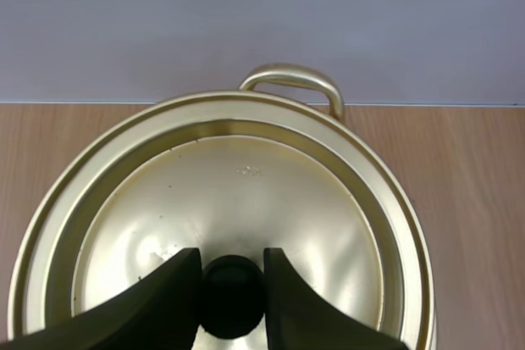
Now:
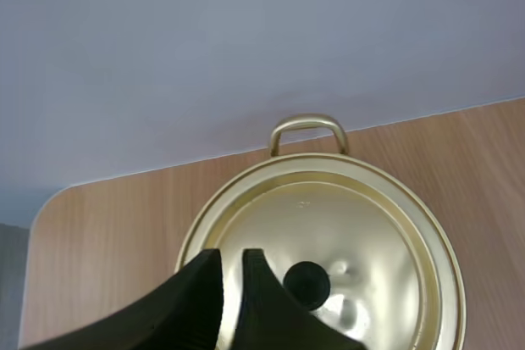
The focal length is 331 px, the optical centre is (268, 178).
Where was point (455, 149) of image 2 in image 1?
[431, 149]
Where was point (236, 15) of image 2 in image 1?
out of view
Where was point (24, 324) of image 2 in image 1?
out of view
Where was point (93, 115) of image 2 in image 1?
out of view
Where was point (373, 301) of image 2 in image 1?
hidden
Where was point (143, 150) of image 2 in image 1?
[24, 66]
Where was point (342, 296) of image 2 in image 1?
hidden
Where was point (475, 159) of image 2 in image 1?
[450, 165]
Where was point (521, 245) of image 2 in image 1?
[479, 270]
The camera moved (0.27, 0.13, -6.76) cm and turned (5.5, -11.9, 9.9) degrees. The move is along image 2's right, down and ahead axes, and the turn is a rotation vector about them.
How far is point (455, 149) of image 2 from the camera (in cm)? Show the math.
In image 1: (431, 149)
Lens distortion: small
Without the rotation = (431, 149) rotated by (-5.5, 11.9, -9.9) degrees = (519, 141)
Parallax in x = 519 - 455 = 64 px
Pixels from centre = 519 - 268 = 251 px
Depth = (focal length * move right - pixels from centre * move ahead) / parallax = (331 * 0.27 - 251 * (-6.76)) / 64 = (89.37 - (-1696.76)) / 64 = 1786.13 / 64 = 27.9 cm
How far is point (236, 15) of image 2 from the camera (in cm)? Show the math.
In image 1: out of view, so can't triangulate
Depth by eye: about 16.1 cm
